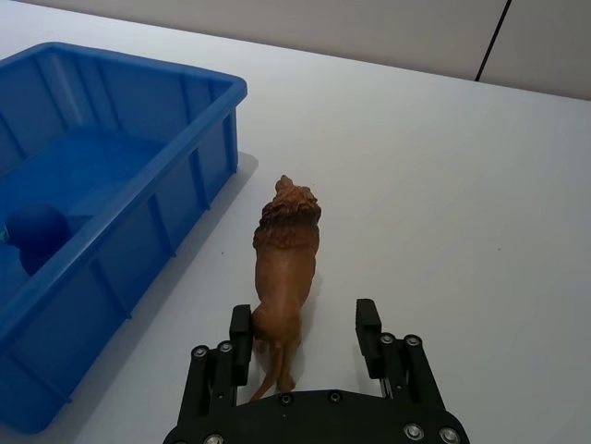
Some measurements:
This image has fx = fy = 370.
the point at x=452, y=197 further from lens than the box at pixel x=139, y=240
yes
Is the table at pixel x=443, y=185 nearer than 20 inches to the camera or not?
yes
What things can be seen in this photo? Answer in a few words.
Toy lion, blue bin, blue object, white table, black gripper
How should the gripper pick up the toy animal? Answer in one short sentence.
Center the open jaws around its body and close them gently on both sides.
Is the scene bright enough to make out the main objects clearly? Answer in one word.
Yes
